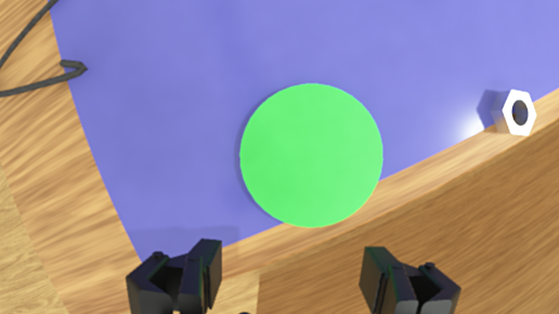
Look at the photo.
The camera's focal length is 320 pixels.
Query: Please give distance of the coaster near (311, 155) from the nut near (520, 109).
Result: 0.173 metres
Query: How much is the distance from the spot at pixel (542, 152) to the spot at pixel (196, 47)?
Result: 1.246 metres
Query: What is the distance between the camera and the nut near (520, 109)?
Result: 0.201 metres
Query: Quick one: depth of the spot at pixel (457, 28)?
Result: 0.203 metres
Query: Distance from the spot at pixel (485, 2) to the spot at pixel (457, 28)?
Result: 0.043 metres
Query: What is the depth value of the spot at pixel (546, 213)?
Result: 0.590 metres
